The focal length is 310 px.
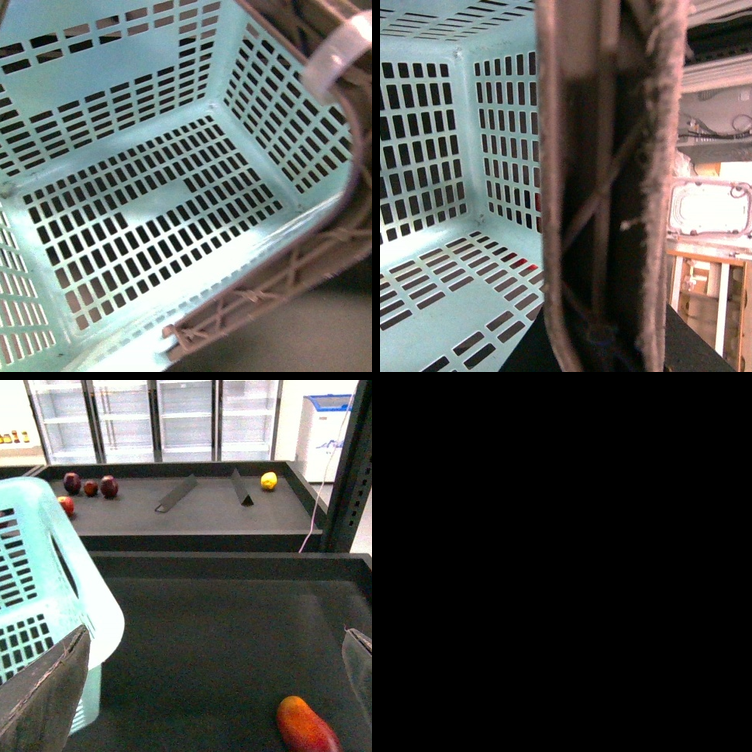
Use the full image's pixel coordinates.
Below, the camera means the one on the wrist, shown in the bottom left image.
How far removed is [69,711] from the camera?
8.6cm

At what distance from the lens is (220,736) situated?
46.2 cm

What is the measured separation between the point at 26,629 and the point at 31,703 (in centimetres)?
42.5

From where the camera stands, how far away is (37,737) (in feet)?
0.233

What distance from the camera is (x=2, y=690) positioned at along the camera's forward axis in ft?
0.223

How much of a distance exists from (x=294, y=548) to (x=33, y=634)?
69.4 cm

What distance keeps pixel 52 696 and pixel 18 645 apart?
1.348 ft

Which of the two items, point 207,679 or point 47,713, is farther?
point 207,679

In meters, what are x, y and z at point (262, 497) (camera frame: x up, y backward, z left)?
(0.281, -1.264, -0.313)

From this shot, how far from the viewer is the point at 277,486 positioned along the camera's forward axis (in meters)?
1.381

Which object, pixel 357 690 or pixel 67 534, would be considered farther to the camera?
pixel 67 534

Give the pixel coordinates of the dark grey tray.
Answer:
(252, 605)

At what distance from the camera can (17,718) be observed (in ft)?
0.210

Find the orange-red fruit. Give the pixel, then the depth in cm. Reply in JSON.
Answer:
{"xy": [307, 727], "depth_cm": 42.7}

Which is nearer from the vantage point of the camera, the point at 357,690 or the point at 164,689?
the point at 357,690

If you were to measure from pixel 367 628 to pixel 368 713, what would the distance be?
660 mm

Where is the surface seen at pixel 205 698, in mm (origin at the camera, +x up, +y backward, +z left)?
(-225, -520, -34)

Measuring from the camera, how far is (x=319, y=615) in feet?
2.254

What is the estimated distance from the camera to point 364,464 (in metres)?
0.657
